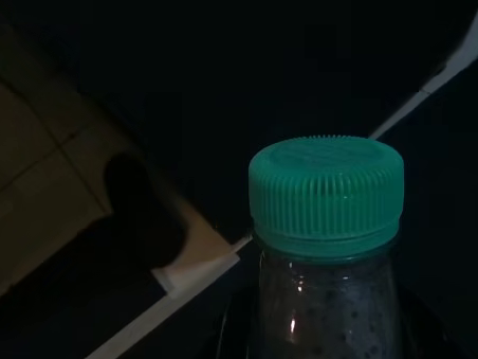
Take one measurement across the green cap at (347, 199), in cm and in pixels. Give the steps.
Physical size ≈ 2.7 cm
Opposite edges: (250, 199), (403, 199)
Apparent size = 403 - 250 = 153 px
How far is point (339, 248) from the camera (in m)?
0.070
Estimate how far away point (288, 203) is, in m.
0.070
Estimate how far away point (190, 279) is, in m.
0.678
